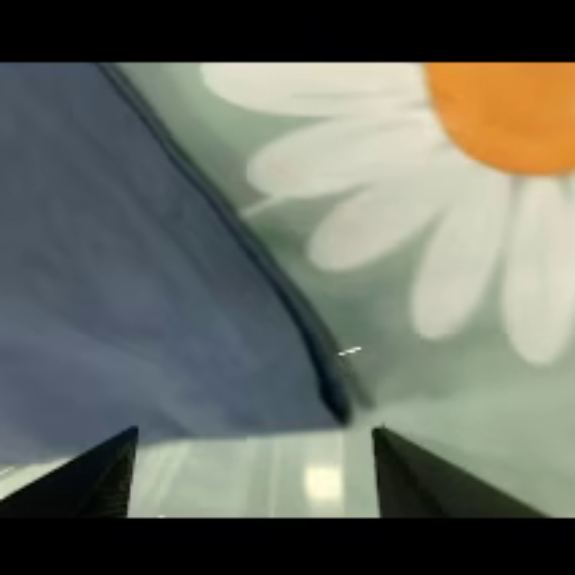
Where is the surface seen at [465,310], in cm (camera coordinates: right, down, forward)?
(4.3, 0.6, 15.2)

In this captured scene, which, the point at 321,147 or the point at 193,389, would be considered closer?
the point at 321,147

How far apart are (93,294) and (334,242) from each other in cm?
8.2

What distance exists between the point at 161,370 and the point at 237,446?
0.134ft

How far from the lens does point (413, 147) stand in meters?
0.130

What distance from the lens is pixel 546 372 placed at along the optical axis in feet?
0.515

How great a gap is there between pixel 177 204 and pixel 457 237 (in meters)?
0.068

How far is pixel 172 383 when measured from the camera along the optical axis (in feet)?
0.680

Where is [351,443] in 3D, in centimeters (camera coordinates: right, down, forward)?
(2.0, 5.0, 19.8)

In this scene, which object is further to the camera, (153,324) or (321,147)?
(153,324)

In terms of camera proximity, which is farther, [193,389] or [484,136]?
[193,389]

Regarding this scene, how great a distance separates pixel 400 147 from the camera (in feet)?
0.429

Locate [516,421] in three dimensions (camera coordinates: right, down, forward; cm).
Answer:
(6.2, 3.6, 17.0)

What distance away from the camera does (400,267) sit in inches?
5.91

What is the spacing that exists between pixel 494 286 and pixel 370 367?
0.044m

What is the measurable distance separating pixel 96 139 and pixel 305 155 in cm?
5.3

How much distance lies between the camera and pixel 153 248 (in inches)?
6.68

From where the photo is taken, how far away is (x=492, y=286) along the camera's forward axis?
0.146m

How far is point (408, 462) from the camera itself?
166 mm

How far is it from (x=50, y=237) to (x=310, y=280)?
79 mm

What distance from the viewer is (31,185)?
168mm
